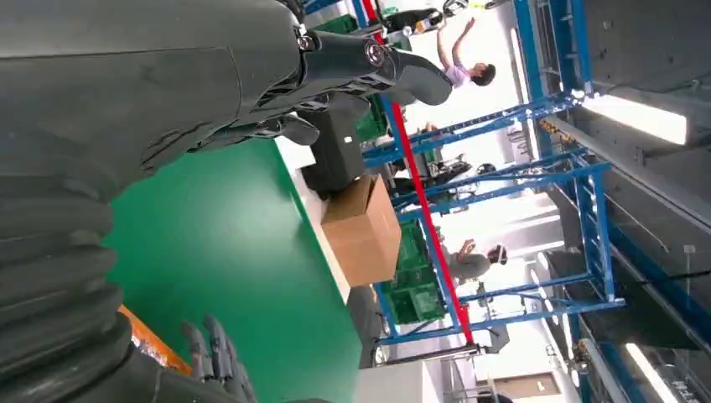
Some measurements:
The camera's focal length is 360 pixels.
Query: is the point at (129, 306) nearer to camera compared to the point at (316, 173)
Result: yep
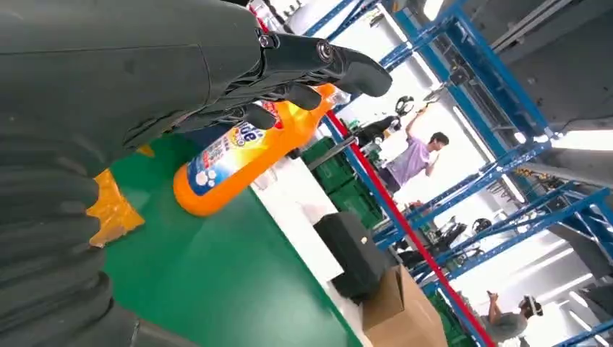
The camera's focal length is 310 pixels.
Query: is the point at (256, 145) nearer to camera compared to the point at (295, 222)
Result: yep
